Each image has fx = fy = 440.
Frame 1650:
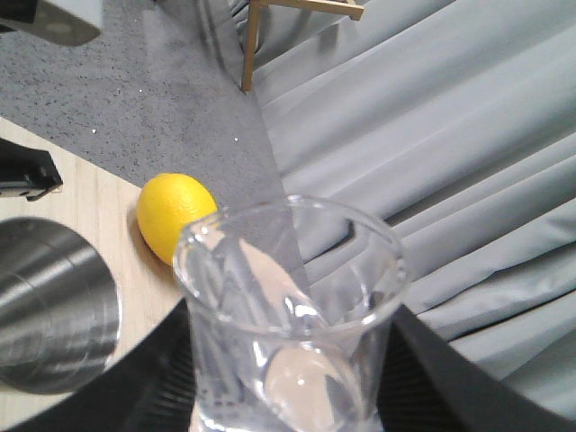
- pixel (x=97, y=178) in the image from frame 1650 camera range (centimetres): 36.4
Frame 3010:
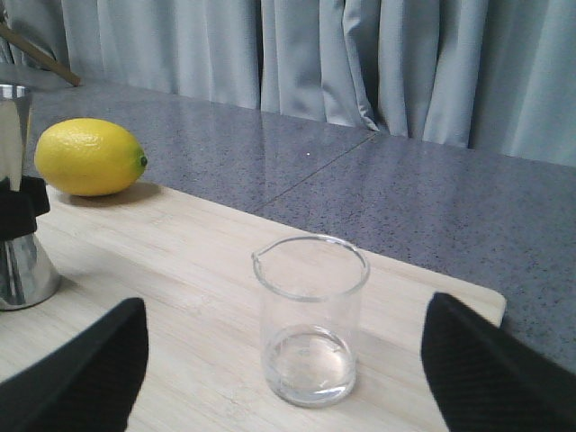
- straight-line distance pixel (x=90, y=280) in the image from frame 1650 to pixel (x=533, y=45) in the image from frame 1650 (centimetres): 79.1
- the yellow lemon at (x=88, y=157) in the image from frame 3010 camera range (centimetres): 33.6
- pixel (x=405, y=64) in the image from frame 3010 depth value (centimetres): 55.8
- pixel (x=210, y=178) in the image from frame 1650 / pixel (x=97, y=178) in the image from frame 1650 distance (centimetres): 22.5
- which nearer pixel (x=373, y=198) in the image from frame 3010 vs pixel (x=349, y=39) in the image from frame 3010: pixel (x=373, y=198) in the image from frame 3010
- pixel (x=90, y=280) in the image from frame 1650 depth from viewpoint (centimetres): 13.7
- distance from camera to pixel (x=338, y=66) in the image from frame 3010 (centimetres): 60.5
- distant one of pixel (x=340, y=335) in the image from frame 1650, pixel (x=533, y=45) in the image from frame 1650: pixel (x=533, y=45) in the image from frame 1650
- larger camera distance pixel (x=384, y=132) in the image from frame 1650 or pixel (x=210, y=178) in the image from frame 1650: pixel (x=384, y=132) in the image from frame 1650
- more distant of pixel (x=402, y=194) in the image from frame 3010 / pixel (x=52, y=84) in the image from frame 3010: pixel (x=52, y=84) in the image from frame 3010
